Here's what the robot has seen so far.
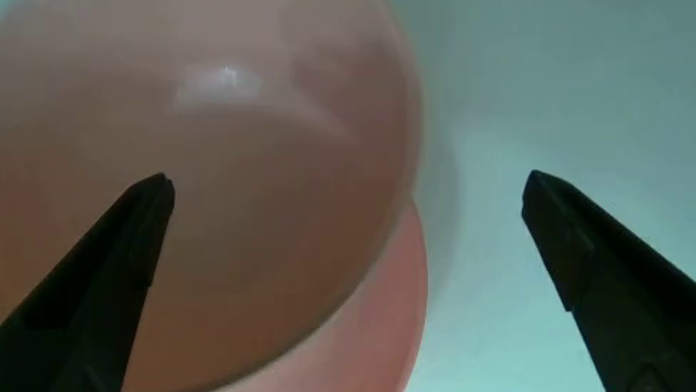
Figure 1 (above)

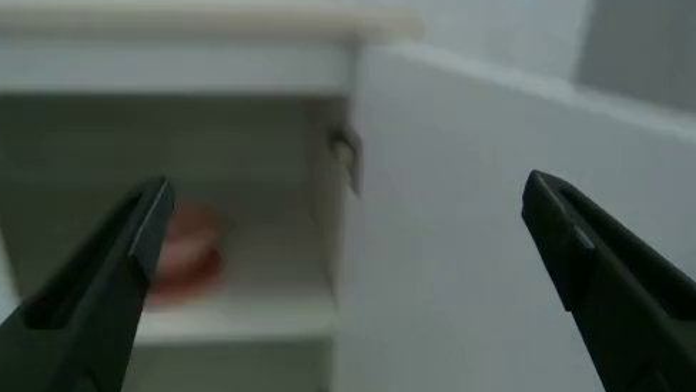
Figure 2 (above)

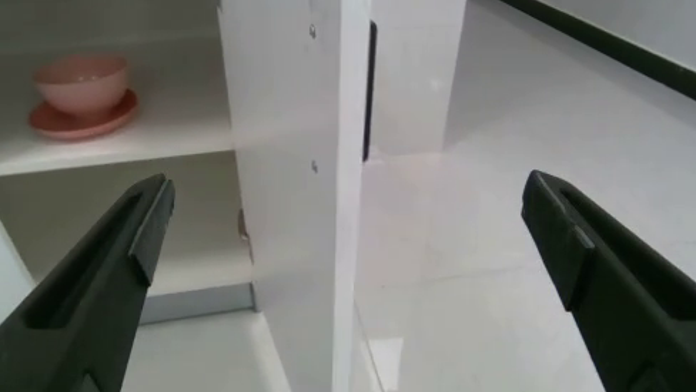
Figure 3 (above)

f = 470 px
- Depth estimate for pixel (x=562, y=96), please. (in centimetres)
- About 166.7 cm
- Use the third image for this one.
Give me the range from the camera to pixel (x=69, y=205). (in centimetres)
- About 92.3 cm
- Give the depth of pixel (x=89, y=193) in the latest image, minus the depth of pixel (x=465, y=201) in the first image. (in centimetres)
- 76.7 cm
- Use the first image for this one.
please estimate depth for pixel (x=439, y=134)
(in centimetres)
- About 19.0 cm
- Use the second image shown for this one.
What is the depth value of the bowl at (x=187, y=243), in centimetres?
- About 60.7 cm
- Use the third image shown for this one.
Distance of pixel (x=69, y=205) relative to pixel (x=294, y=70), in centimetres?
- About 81.0 cm
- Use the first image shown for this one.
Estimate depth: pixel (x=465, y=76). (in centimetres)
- About 19.5 cm
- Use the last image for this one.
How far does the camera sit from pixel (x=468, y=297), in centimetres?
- About 96.2 cm
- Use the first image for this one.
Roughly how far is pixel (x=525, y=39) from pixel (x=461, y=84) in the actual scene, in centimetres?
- About 3.2 cm
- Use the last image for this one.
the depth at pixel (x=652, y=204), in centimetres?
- About 125.0 cm
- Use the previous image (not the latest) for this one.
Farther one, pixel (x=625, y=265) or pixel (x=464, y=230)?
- Pixel (x=464, y=230)
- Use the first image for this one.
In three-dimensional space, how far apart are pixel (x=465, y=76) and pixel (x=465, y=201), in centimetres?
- About 5.4 cm
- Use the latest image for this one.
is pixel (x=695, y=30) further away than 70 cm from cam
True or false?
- True
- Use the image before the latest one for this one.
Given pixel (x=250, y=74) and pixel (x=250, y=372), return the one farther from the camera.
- Pixel (x=250, y=372)
